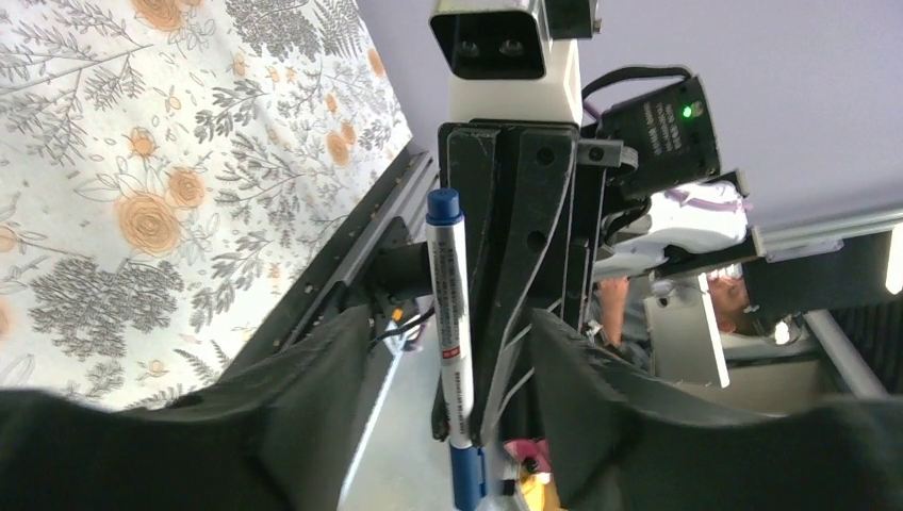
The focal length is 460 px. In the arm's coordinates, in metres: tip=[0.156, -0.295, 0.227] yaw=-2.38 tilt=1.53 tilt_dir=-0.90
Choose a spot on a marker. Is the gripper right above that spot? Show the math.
Marker: pixel (446, 242)
Going straight down, the gripper lands at: (446, 318)
Gap right in the picture ≈ -0.028 m
Gap up in the picture ≈ 0.008 m
Picture right, in the arm's axes = (cos(yaw), sin(yaw)) = (cos(-2.38), sin(-2.38)) = (-0.724, -0.690)
Picture up, in the arm's axes = (-sin(yaw), cos(yaw)) = (0.690, -0.724)
Move = gap right × picture right + gap up × picture up = -0.028 × (-0.724, -0.690) + 0.008 × (0.690, -0.724) = (0.026, 0.014) m
New position = tip + move = (0.156, -0.295) + (0.026, 0.014) = (0.182, -0.281) m
Length of the move = √(0.026² + 0.014²) = 0.030 m
Lined up (within 0.02 m)? 0.030 ≥ 0.02, so no
